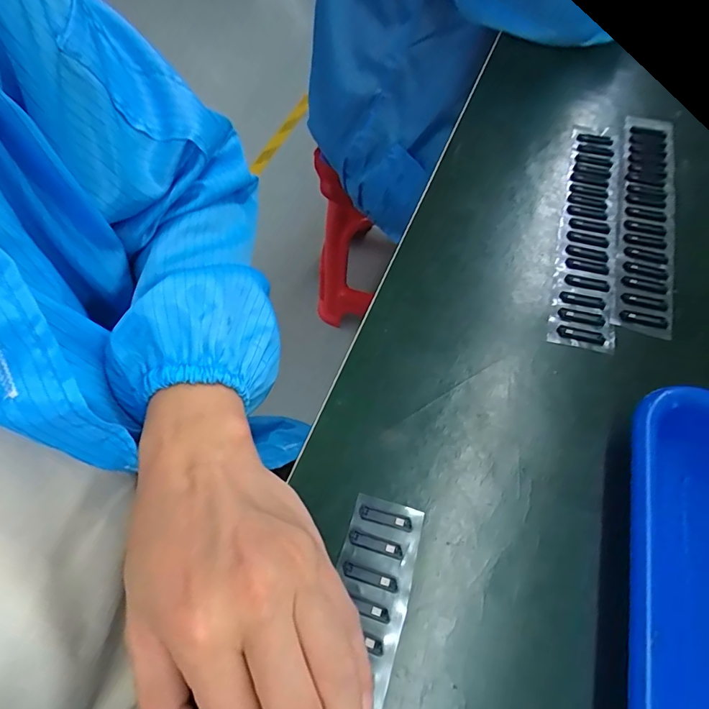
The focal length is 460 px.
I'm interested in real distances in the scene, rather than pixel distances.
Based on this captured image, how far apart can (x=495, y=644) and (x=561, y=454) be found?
100mm

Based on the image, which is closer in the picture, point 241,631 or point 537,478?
point 241,631

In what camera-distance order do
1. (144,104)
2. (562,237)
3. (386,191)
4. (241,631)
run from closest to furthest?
(241,631), (144,104), (562,237), (386,191)

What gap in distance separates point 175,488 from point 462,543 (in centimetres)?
13.9

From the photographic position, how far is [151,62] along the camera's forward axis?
10.48 inches

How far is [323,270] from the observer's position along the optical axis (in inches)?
44.64

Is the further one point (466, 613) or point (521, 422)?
point (521, 422)

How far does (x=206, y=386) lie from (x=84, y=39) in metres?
0.177

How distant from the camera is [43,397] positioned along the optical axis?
0.583ft

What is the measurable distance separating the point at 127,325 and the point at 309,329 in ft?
3.422

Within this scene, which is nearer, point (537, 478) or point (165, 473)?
point (165, 473)

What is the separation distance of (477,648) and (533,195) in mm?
297

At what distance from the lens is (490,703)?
0.198 m

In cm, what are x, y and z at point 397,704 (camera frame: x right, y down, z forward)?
(1.8, 14.9, 19.8)

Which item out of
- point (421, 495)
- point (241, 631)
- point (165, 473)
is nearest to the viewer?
point (241, 631)

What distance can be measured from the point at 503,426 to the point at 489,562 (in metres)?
0.072

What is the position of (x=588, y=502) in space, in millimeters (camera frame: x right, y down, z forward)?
(119, 75, 236)

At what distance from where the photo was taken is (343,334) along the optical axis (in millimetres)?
1232

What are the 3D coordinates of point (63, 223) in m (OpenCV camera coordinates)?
(-0.149, -0.067, 0.238)

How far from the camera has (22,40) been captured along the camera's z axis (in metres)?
0.188

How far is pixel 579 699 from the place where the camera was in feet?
0.652

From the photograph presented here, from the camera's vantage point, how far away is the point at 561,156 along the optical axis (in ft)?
1.271

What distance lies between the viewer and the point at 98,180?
0.247 meters
